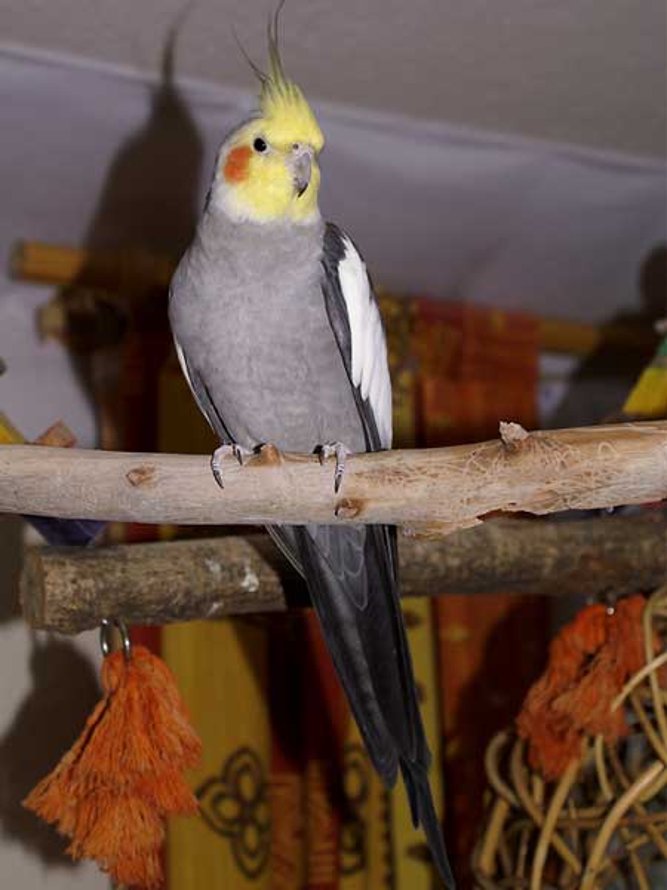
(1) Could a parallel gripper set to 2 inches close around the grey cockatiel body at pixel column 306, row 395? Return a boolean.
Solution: False
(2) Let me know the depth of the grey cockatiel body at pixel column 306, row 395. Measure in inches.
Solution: 23.9 inches.
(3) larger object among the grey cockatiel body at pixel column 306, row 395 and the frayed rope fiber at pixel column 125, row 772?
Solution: The grey cockatiel body.
